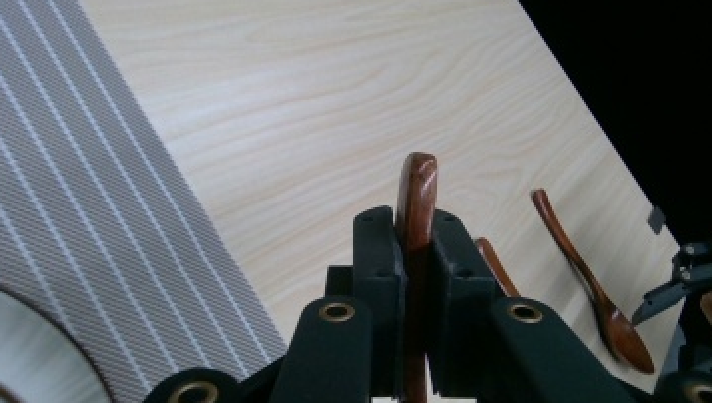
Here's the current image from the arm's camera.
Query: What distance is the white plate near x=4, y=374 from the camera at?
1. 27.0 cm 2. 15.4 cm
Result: 2
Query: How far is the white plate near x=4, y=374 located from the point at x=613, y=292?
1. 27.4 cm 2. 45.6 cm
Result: 2
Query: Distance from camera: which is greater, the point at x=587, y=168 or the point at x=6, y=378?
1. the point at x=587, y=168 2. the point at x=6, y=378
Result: 1
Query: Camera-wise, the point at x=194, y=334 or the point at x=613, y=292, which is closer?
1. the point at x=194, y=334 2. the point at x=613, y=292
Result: 1
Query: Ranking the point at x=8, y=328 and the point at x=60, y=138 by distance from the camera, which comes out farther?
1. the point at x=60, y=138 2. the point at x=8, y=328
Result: 1
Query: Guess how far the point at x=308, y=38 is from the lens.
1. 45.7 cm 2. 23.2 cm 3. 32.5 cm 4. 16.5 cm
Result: 3
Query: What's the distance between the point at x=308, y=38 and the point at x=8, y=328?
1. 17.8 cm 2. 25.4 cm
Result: 2
